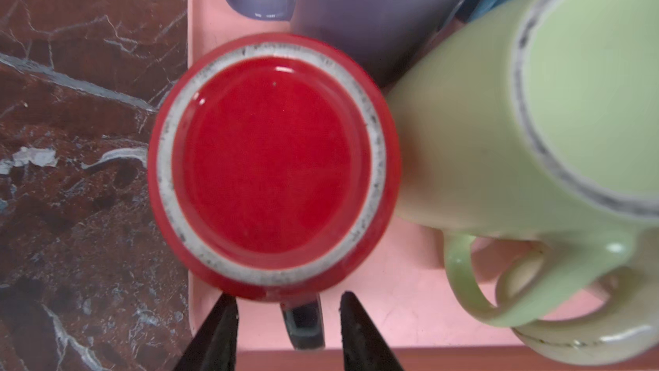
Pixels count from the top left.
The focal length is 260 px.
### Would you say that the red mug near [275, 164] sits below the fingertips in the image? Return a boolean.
False

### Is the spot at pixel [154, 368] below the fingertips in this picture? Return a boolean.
True

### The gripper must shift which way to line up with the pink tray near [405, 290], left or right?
right

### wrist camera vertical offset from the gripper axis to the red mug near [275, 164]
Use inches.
1.9 up

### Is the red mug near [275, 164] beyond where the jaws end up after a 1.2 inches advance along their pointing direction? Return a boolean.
False

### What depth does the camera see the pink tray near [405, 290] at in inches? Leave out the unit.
6.1

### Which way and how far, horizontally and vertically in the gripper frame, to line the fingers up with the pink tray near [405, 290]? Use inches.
2.7 right; 1.8 down

